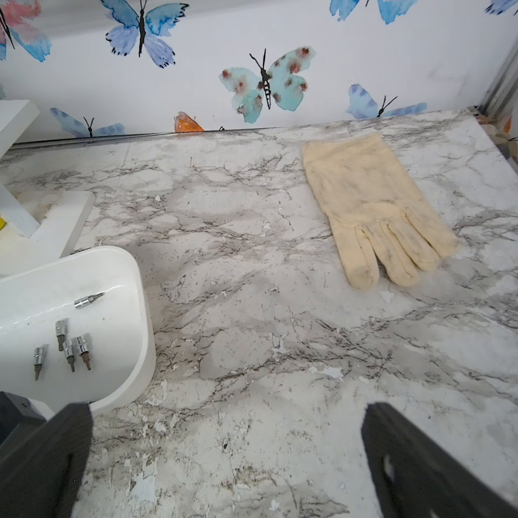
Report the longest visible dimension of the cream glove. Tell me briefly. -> around 0.24 m
